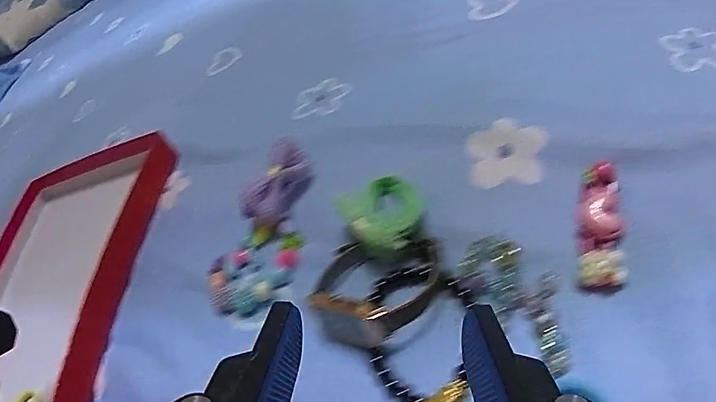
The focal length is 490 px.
width (the green scrunchie at (376, 228)) - 4 cm.
farther from camera (the green scrunchie at (376, 228) vs the purple bow at (268, 199)) - The purple bow.
